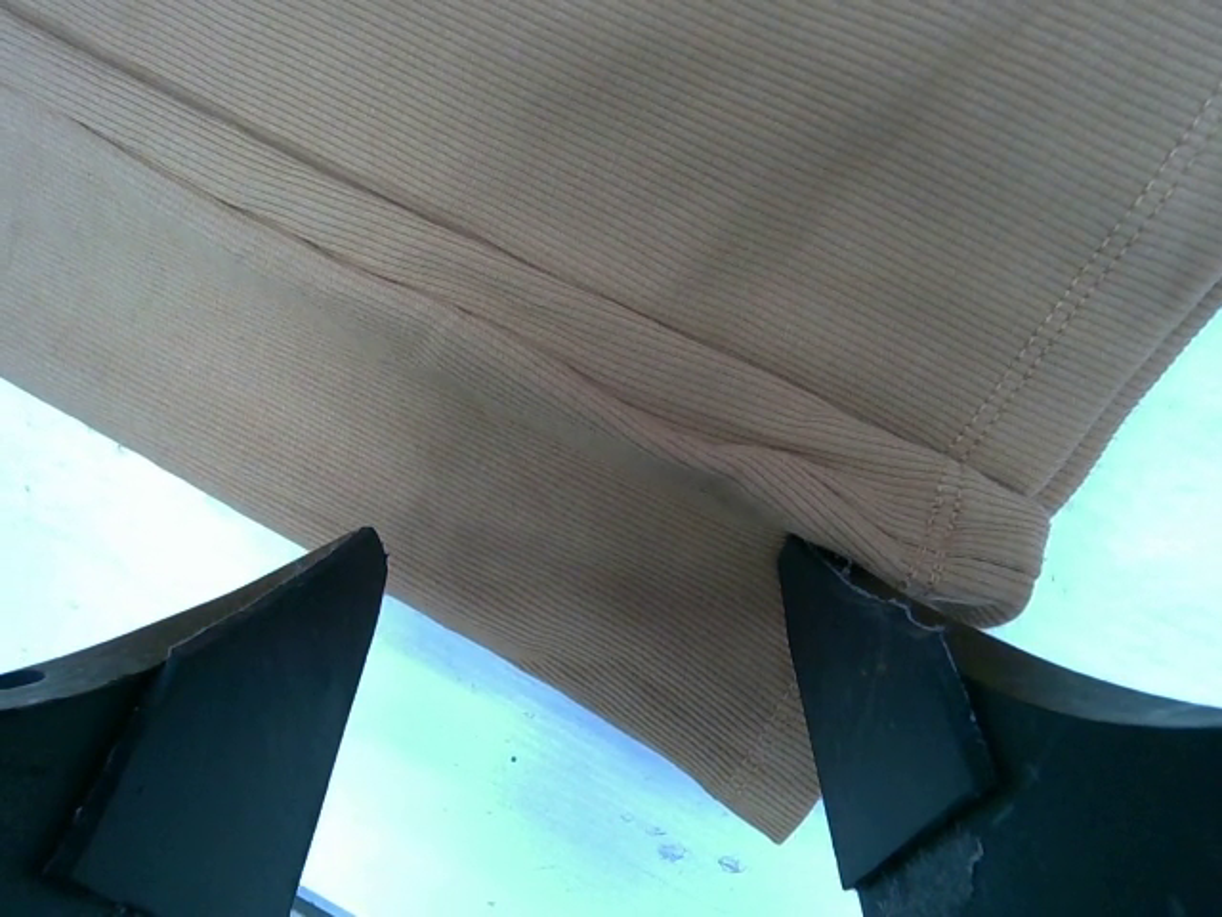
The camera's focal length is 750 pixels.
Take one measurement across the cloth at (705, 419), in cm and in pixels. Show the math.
Physical size: about 22.3 cm
Edge pixels: (83, 419), (1119, 419)
Apparent size = 1119 - 83 = 1036 px
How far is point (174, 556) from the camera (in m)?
0.20
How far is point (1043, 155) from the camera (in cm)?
11.3
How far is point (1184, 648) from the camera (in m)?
0.14
